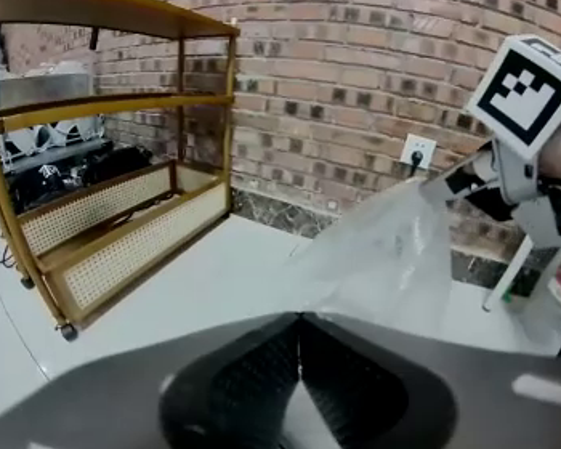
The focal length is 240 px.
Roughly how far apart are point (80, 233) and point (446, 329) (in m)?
1.116

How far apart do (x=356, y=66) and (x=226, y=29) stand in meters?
0.398

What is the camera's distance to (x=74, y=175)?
37.72 inches

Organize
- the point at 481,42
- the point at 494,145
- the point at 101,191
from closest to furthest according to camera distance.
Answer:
1. the point at 494,145
2. the point at 481,42
3. the point at 101,191

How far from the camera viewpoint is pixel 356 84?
23.90 inches

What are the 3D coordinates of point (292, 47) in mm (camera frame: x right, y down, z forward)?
(33, -540, 623)

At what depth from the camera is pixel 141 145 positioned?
3.519 feet

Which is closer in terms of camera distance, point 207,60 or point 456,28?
point 456,28

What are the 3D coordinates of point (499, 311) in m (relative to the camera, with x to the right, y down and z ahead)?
(0.700, 0.306, 0.606)

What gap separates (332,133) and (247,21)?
475 mm

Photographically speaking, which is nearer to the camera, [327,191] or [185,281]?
[185,281]

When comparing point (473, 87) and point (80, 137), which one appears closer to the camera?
point (473, 87)

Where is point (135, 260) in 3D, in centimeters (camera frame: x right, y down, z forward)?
(-36.2, 9.6, 56.2)

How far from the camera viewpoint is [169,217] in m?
0.637

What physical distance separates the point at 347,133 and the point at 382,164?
144 mm

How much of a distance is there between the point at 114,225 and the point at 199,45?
2.364 feet

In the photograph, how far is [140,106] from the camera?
1.417 feet

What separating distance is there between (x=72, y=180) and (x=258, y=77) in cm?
87.6

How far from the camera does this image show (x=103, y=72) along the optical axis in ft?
3.232

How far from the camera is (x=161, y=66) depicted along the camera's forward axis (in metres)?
0.835

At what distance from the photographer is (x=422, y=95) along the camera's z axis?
1.805ft

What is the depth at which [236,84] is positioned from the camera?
0.748m

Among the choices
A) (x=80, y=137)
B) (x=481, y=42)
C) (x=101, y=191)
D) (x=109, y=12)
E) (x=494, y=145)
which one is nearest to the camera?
(x=494, y=145)
